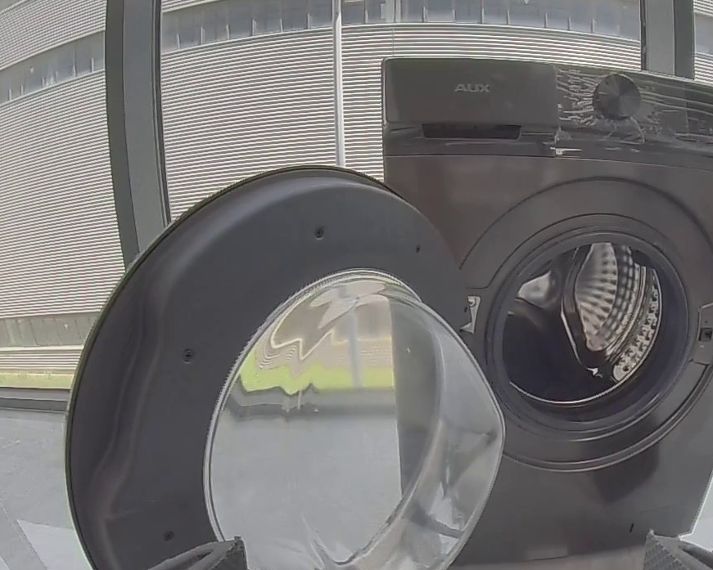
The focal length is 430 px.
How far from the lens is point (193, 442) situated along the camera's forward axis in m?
0.260

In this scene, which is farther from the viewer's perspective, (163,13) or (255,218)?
(163,13)

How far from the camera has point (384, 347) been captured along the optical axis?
35.4 cm

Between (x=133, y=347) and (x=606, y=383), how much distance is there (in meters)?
0.707

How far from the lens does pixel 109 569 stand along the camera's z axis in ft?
0.718

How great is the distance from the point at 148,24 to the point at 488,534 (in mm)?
1525

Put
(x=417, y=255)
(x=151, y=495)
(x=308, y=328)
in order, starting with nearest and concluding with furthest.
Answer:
(x=151, y=495) → (x=308, y=328) → (x=417, y=255)

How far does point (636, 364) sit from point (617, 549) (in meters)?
0.383

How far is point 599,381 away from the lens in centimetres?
64.4

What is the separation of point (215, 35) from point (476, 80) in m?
0.999

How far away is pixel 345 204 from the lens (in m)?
0.336

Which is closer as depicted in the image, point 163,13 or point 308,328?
point 308,328

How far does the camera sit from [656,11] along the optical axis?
34.00 inches

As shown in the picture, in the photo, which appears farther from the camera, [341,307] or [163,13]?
[163,13]

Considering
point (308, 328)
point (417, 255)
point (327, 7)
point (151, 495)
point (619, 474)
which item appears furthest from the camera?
point (327, 7)

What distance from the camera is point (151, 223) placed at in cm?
121.0

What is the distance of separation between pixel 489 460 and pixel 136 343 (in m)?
0.329

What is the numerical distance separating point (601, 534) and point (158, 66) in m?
1.610

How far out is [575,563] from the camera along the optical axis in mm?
627

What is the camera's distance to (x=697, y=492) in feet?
1.885

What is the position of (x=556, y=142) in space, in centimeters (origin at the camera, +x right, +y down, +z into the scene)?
(24.0, -18.2, 48.1)

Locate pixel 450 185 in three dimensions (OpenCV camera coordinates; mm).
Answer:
(114, -126, 518)

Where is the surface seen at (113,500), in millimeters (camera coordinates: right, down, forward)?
(-152, 124, 226)
